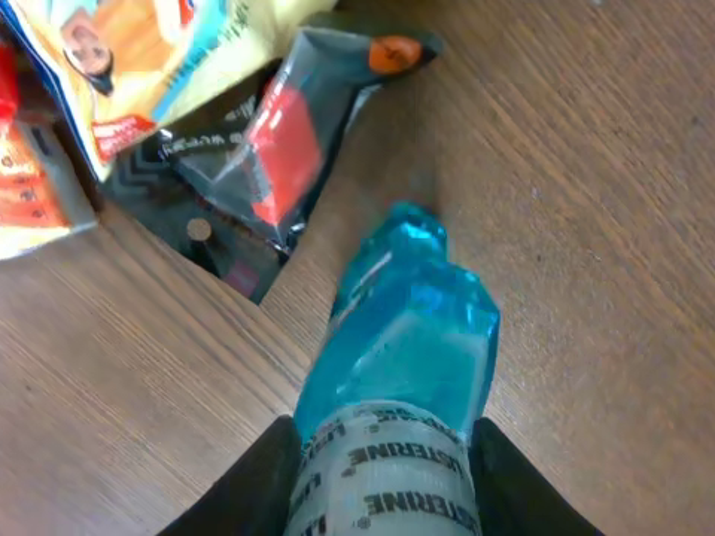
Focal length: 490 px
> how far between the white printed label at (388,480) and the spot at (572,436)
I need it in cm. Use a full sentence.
The vector from the white printed label at (388,480) to the spot at (572,436) has a length of 20.9 cm.
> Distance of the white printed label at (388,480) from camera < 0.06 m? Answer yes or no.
No
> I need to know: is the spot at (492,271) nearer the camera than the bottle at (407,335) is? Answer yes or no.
No
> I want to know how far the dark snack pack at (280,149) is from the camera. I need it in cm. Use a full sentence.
The dark snack pack at (280,149) has a depth from the camera of 18.9 cm.
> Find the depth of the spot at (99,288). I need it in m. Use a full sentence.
The depth of the spot at (99,288) is 0.245 m.
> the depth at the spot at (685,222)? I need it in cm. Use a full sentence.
The range from the camera to the spot at (685,222) is 21.5 cm.
